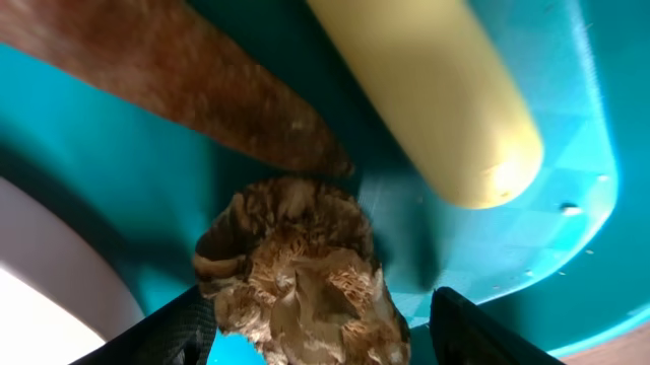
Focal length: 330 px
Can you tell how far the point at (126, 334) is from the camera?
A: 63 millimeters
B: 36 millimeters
A
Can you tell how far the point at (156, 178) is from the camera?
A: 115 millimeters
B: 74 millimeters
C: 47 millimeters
B
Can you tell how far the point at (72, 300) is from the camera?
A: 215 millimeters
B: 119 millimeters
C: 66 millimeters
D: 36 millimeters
C
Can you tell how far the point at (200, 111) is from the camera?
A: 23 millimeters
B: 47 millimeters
B
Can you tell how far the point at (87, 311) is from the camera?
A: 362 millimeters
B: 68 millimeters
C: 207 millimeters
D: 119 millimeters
B
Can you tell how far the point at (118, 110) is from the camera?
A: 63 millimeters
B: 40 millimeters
A
